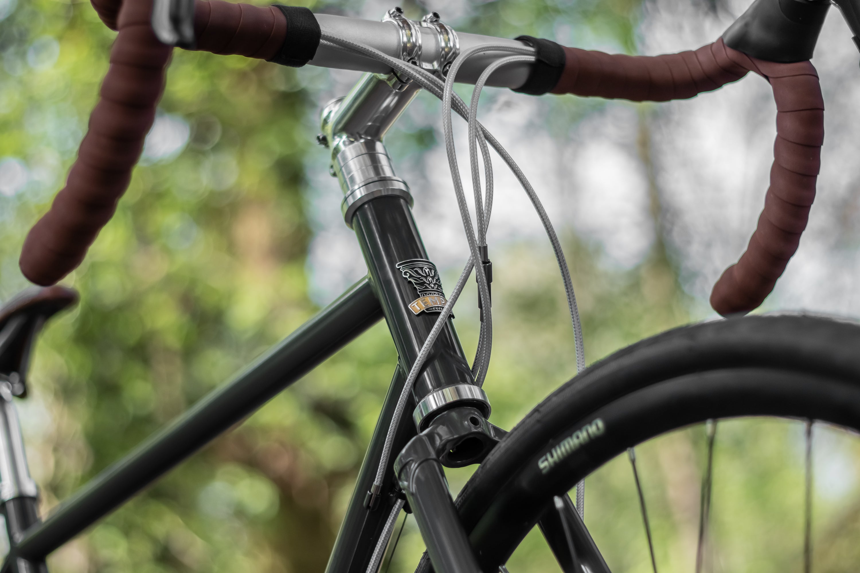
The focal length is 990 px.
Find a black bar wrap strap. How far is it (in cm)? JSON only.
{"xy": [298, 37], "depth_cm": 67.3}
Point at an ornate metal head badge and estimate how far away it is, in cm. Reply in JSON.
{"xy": [424, 285], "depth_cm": 71.3}
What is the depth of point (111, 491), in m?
0.985
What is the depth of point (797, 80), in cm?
72.0
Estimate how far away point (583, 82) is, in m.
0.798
